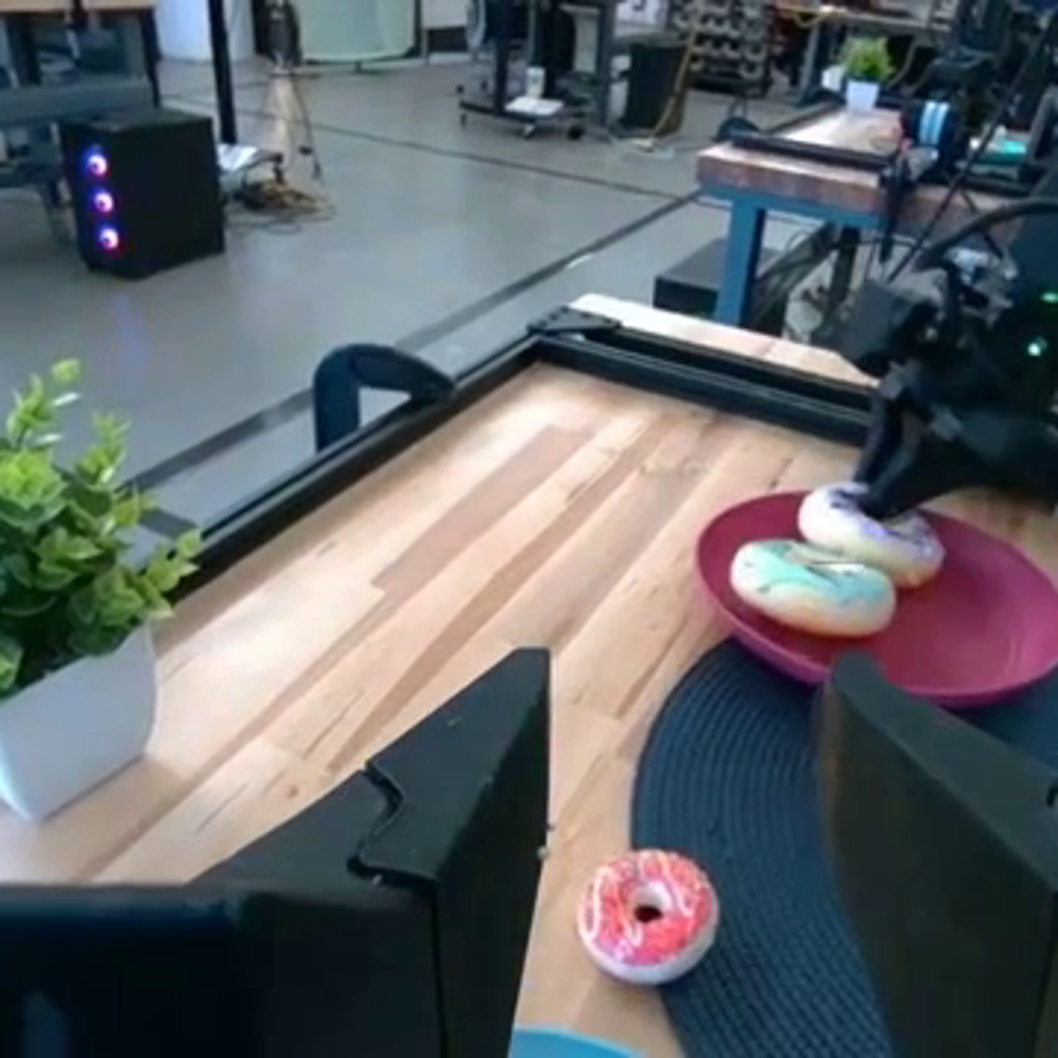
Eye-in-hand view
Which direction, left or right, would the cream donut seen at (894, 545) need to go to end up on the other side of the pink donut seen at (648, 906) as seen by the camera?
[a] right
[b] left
[b]

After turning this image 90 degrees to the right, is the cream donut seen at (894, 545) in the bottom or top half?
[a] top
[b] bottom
[b]

